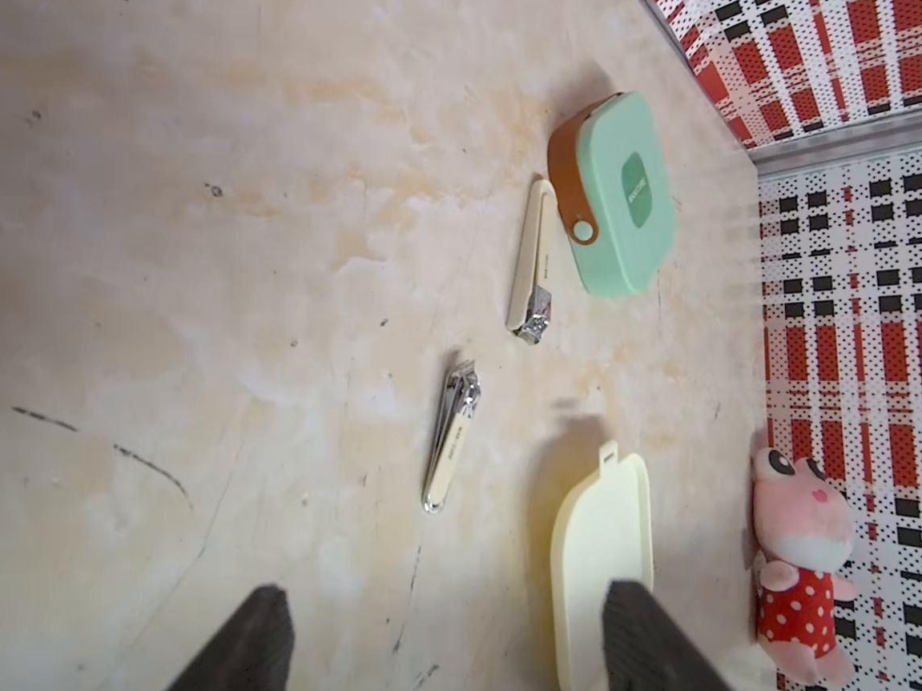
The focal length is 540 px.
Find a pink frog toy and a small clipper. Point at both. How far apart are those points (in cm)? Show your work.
Pink frog toy: pixel (803, 523), depth ~ 53.9 cm
Small clipper: pixel (461, 389), depth ~ 23.1 cm
Difference in the image plane ~ 39.1 cm
Depth difference = 53.9 - 23.1 = 30.8 cm
Distance = sqrt(difference in the image plane**2 + depth difference**2) = sqrt(39.1**2 + 30.8**2) = 49.8 cm
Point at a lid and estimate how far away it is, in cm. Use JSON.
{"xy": [600, 546], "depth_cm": 32.6}
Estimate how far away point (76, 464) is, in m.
0.133
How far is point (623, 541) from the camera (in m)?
0.349
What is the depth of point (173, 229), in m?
0.154
